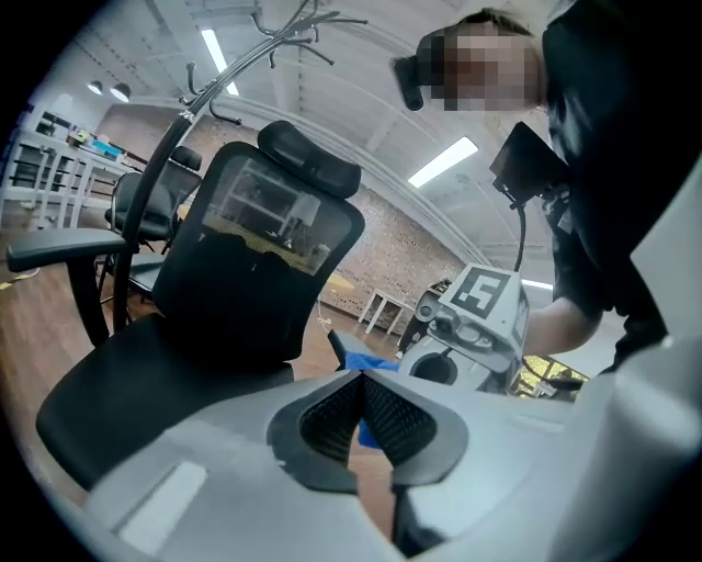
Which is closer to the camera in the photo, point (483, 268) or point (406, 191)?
point (483, 268)

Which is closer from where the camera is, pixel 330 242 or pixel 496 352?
pixel 496 352

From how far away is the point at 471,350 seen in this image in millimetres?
142

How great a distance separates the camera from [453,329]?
0.168 meters

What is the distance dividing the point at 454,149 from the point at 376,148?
60.53 inches

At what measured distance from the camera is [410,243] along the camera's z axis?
3195 millimetres

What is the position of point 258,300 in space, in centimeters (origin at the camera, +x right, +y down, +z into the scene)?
(-27.5, 4.3, 42.7)

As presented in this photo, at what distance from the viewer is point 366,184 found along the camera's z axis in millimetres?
2688

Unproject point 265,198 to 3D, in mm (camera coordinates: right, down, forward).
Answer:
(-267, -256, 423)

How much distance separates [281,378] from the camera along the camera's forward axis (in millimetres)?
422

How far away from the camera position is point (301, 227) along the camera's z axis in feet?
1.547

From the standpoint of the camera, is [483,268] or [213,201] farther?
[213,201]

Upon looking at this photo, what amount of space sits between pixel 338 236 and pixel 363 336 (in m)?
2.515

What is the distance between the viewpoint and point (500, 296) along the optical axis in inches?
4.84

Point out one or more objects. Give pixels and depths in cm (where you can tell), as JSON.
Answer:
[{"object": "chair", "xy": [251, 251], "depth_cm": 41.2}, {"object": "coat stand", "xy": [196, 98]}]

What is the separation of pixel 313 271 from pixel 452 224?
10.851 feet

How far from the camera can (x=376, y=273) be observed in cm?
323.4

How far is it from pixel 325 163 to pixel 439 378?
25.13 inches
